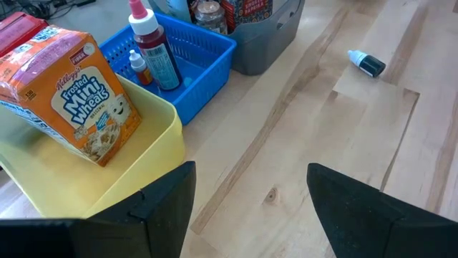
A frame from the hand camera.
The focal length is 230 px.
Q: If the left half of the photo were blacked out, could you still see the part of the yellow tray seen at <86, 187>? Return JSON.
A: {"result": "no"}
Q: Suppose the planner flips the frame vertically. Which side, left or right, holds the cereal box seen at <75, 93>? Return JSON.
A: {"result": "left"}
